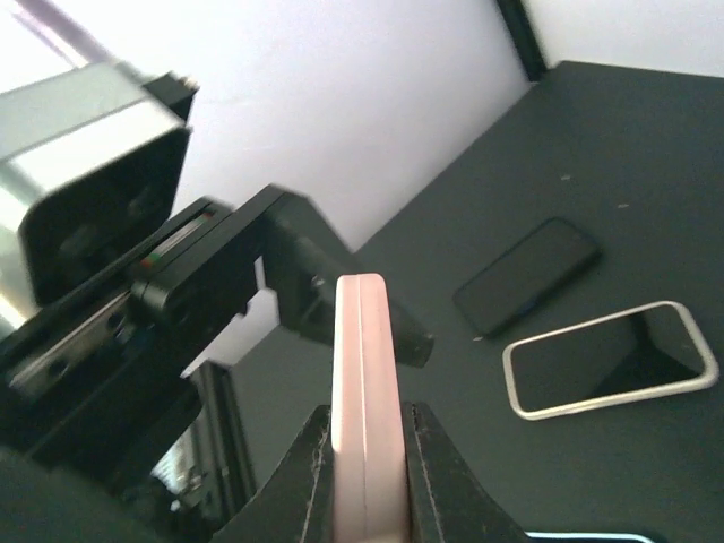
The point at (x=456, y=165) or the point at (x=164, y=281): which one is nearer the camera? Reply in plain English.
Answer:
Checking the point at (x=456, y=165) against the point at (x=164, y=281), the one with less depth is the point at (x=164, y=281).
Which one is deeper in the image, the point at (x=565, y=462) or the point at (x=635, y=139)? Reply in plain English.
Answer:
When the point at (x=635, y=139) and the point at (x=565, y=462) are compared by camera distance, the farther is the point at (x=635, y=139).
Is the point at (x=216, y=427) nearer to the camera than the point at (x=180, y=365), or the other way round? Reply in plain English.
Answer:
Comparing how far the point at (x=180, y=365) and the point at (x=216, y=427) are from the camera, the nearer is the point at (x=180, y=365).
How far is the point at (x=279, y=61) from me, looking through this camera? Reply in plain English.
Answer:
Seen from the camera, the point at (x=279, y=61) lies at a depth of 56.5 centimeters.
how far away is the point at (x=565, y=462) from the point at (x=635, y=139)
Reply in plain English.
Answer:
The distance of the point at (x=635, y=139) from the point at (x=565, y=462) is about 36.6 centimeters.
